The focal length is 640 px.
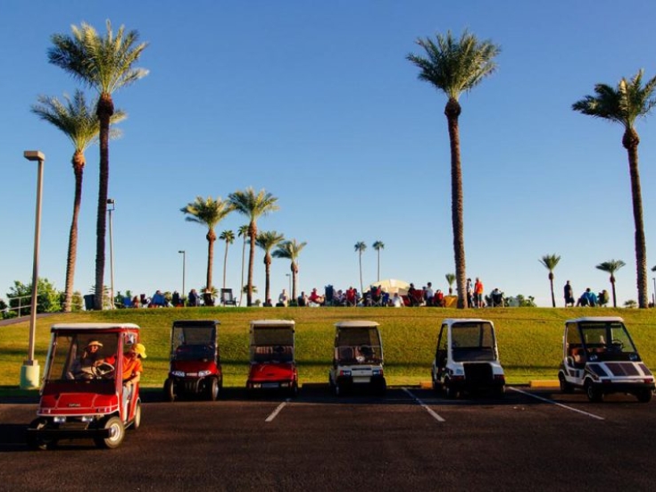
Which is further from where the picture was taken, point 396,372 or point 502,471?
point 396,372

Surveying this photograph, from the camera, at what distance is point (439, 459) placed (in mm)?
9099

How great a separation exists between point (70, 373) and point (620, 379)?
12.0 m

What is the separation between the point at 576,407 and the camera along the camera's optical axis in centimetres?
1473

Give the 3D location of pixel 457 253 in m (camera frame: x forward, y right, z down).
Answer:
(33.11, 6.70, 0.37)

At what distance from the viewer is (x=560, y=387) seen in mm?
19260

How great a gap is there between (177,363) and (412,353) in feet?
42.5

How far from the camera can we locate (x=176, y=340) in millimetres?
16866

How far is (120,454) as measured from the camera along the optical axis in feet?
32.3

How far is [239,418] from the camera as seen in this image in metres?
13.4

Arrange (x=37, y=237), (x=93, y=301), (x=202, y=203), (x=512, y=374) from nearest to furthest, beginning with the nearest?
(x=37, y=237) → (x=512, y=374) → (x=93, y=301) → (x=202, y=203)

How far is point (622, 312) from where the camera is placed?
1353 inches

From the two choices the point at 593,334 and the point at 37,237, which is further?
the point at 37,237

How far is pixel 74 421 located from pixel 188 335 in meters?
6.96

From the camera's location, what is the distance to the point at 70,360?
35.3 feet

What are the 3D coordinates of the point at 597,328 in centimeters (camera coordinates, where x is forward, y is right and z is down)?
(1635, 691, 211)

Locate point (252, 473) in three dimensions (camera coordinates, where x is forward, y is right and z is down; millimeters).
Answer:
(8361, -985, 2959)

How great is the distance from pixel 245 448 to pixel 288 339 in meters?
7.85

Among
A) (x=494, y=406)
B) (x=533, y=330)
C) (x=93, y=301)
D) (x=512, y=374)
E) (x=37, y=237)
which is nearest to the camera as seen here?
(x=494, y=406)

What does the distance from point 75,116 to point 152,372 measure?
68.7ft

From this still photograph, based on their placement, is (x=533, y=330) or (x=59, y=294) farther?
(x=59, y=294)

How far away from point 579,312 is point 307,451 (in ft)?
90.9

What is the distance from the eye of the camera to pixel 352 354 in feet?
59.7
